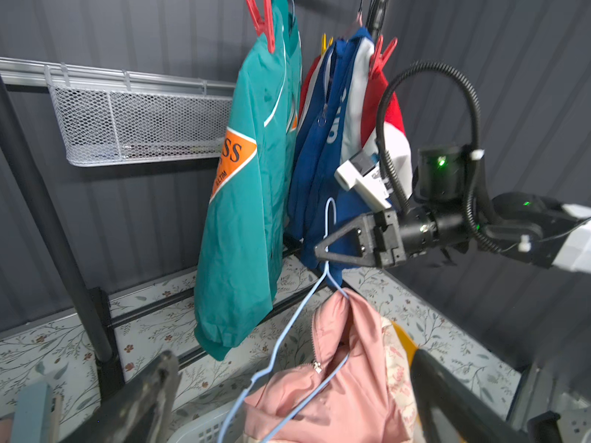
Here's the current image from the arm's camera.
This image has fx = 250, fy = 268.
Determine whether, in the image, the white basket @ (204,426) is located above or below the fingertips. Below
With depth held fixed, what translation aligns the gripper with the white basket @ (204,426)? Left by 12 cm, then down by 30 cm
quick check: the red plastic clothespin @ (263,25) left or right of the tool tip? Left
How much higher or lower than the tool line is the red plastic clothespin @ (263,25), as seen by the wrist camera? Up by 15 cm
